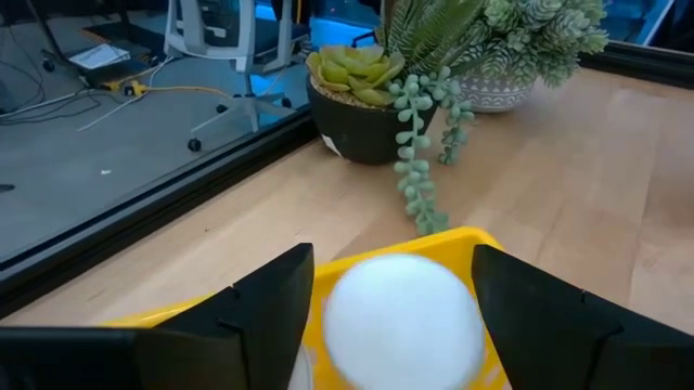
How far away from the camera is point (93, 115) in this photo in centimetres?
208.9

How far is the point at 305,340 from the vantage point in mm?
126

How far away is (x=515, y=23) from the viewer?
0.878 ft

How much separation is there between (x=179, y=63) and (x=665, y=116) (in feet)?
10.168

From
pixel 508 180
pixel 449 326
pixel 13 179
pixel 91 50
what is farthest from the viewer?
pixel 91 50

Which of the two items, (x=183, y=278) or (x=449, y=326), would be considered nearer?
(x=449, y=326)

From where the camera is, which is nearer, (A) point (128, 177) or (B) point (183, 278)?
(B) point (183, 278)

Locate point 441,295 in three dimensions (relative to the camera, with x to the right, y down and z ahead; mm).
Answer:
(26, 28, 101)

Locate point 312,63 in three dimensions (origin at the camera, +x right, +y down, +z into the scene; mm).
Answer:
(-25, -92, 238)

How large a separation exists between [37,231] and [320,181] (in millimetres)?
1631

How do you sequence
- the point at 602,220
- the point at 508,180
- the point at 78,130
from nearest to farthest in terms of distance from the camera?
the point at 602,220, the point at 508,180, the point at 78,130

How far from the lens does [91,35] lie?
3.006 meters

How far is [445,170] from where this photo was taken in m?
0.273

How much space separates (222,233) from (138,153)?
6.215ft

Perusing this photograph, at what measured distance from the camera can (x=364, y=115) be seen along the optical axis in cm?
23.1

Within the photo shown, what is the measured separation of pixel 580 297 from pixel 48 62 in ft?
12.194

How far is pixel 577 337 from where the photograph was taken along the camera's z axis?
0.060 meters

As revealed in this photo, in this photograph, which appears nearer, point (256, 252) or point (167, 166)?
point (256, 252)

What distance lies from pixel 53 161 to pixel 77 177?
0.221 meters

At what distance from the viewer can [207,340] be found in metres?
0.050

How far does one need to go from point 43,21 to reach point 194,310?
145.29 inches

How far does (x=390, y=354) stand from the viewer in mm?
89

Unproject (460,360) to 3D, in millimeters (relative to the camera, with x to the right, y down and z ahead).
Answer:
(28, 41, 88)
